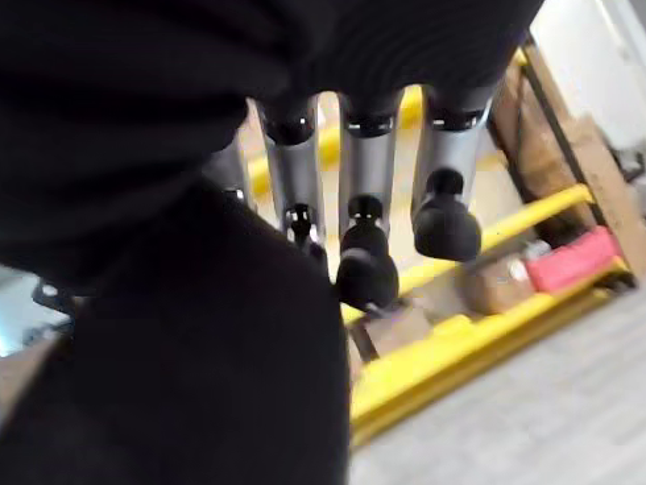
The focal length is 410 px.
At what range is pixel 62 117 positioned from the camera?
0.065 meters

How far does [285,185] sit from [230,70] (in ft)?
0.236

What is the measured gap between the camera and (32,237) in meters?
0.084

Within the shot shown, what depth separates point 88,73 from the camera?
0.206 ft

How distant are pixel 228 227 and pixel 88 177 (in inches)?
1.62

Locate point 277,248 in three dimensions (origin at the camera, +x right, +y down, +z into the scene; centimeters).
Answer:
(-1.1, 0.2, 10.4)

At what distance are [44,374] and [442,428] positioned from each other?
1.199m

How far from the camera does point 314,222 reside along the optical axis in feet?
0.496

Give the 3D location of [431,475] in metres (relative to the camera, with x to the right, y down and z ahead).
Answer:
(0.266, 0.568, 0.972)

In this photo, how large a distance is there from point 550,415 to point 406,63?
114.0 cm

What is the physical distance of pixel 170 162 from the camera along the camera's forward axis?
0.078 meters

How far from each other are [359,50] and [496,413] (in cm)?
121.3

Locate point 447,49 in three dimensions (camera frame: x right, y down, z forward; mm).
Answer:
(27, -42, 95)

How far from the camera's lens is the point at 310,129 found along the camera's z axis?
0.438 feet

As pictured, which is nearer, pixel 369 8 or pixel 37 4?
pixel 37 4

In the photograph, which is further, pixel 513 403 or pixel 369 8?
pixel 513 403

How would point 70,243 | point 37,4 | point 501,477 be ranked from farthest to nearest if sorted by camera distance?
point 501,477, point 70,243, point 37,4

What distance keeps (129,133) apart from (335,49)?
49mm

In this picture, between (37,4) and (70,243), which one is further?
(70,243)

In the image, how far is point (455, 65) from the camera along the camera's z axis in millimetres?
101

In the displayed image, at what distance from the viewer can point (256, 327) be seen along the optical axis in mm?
105

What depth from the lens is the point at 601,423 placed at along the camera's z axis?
897 millimetres

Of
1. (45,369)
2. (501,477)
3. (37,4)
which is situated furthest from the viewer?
(501,477)
